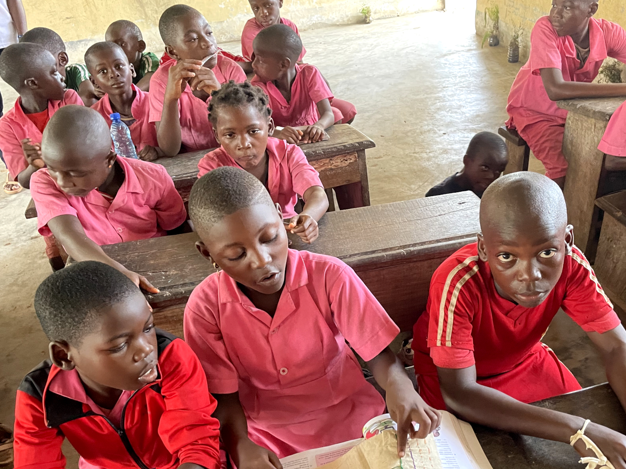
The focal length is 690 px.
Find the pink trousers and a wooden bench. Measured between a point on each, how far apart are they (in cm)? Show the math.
Pink trousers: pixel (545, 141), depth ≈ 288.8 cm
Wooden bench: pixel (347, 237), depth ≈ 192.5 cm
Difference in the image plane ≈ 92.1 cm
Depth difference = 288.8 - 192.5 = 96.3 cm
Straight-line distance = √(difference in the image plane² + depth difference²) = √(92.1² + 96.3²) = 133.3 cm
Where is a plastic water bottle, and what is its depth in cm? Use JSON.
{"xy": [121, 137], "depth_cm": 268.0}
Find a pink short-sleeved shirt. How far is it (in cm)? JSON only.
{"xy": [294, 352], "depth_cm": 160.4}
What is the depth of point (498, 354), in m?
1.702
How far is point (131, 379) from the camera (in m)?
1.409
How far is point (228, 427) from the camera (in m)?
1.515
